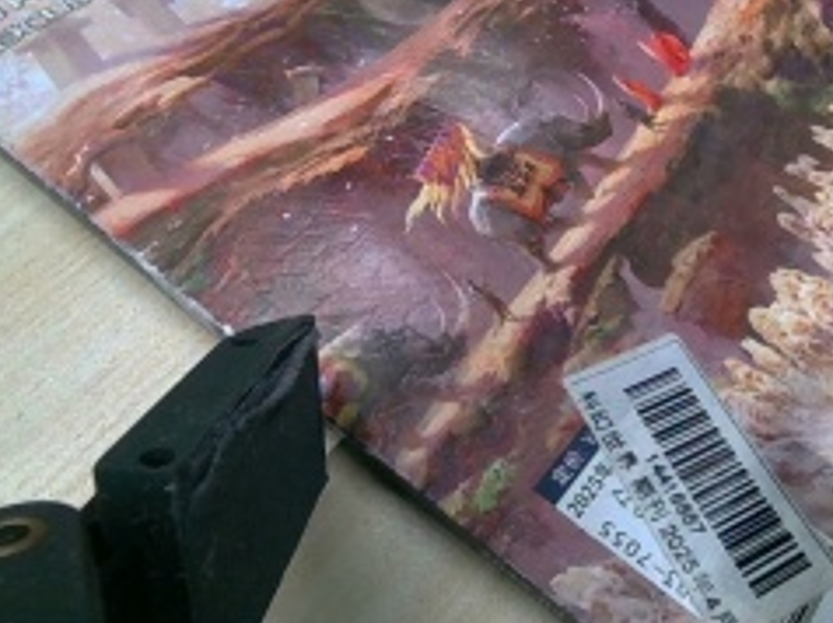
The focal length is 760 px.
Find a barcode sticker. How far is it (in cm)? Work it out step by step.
Location: (729, 530)
Edge pixels: (622, 357), (783, 615)
Size in pixels = √((783 − 622)² + (615 − 357)²) = 304 px
True size ≈ 4.0 cm
Distance from the camera = focal length × true size ÷ size in pixels = 760 × 4.0 ÷ 304 = 10.0 cm
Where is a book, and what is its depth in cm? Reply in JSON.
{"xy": [540, 141], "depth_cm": 12.9}
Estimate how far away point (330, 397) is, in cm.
10.3
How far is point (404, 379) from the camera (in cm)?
10.5
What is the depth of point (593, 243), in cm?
11.9
